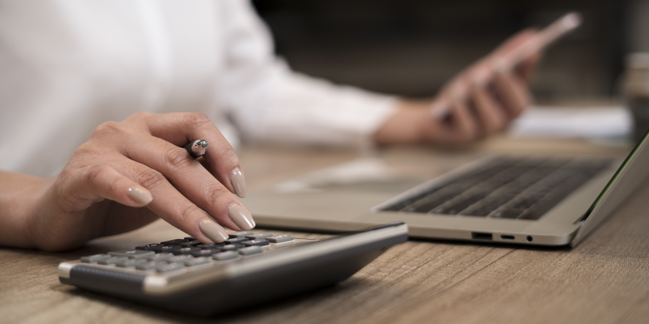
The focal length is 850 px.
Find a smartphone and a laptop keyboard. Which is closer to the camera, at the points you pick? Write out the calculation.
Smartphone: at (523, 53), depth: about 82.1 cm
Laptop keyboard: at (507, 189), depth: about 57.0 cm
Depths: 57.0 < 82.1
Answer: laptop keyboard
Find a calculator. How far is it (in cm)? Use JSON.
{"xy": [230, 268], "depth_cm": 38.1}
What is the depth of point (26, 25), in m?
0.627
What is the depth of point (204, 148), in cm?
44.7
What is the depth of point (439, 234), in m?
0.488
